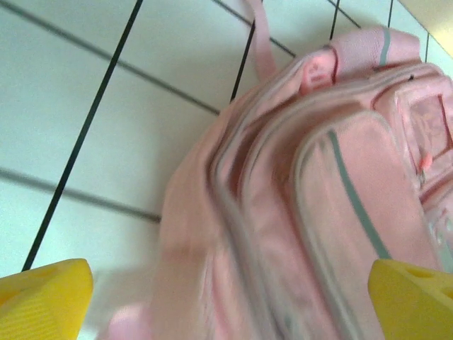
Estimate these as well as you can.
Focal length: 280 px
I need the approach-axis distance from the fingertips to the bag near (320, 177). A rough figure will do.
approx. 106mm
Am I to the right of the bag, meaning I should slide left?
no
